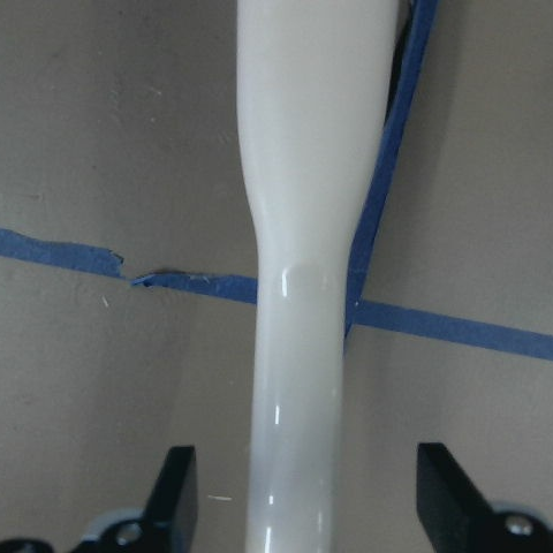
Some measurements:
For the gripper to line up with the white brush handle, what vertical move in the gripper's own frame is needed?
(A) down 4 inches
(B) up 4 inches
B

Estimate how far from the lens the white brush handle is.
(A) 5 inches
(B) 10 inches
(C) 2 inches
A

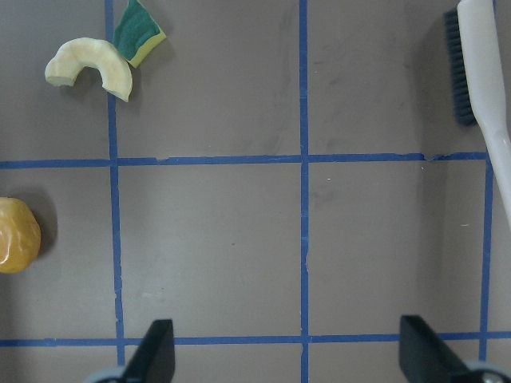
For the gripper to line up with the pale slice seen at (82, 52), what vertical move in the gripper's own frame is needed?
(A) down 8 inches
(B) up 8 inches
B

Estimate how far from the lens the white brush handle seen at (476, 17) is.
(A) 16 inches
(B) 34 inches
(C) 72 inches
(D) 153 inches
A

